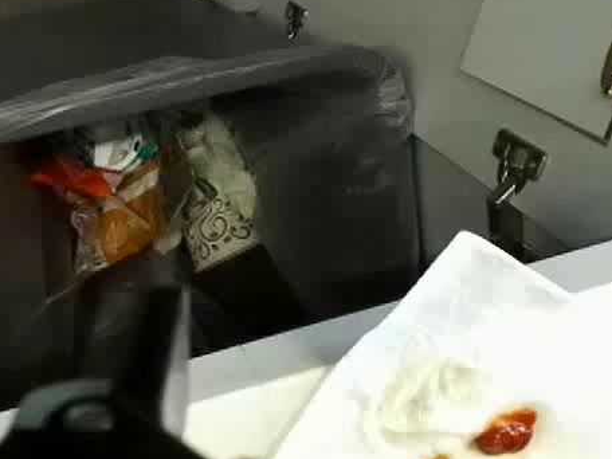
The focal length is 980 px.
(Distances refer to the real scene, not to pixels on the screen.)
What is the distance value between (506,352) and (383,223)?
332 mm

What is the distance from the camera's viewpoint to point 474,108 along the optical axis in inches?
27.85

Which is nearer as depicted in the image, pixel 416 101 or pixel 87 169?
pixel 416 101

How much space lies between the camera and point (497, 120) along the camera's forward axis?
67.9 cm

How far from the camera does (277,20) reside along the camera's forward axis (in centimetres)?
110.5

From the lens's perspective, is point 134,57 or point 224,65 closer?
point 224,65

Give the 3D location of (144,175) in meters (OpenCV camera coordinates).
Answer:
(-0.157, -0.053, 0.946)

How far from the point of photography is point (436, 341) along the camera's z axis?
0.47 meters

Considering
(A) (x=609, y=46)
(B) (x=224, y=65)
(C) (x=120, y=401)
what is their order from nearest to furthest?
(C) (x=120, y=401), (A) (x=609, y=46), (B) (x=224, y=65)

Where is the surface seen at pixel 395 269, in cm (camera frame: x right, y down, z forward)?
(7.4, 3.3, 83.5)

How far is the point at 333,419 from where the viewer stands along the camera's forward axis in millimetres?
474

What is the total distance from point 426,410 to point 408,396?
14 millimetres

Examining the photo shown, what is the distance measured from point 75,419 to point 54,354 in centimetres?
82.3

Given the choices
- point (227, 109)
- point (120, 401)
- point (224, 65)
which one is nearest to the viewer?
point (120, 401)

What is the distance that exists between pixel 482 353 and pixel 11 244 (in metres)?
0.49

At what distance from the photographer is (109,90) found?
70.7 cm

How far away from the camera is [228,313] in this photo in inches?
38.92

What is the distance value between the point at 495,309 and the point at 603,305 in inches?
2.48

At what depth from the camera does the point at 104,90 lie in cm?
70.5

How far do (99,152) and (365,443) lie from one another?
0.54 metres

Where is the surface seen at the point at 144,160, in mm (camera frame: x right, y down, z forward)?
(-157, -67, 948)

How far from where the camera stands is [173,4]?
3.636 feet

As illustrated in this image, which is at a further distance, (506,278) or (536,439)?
(536,439)
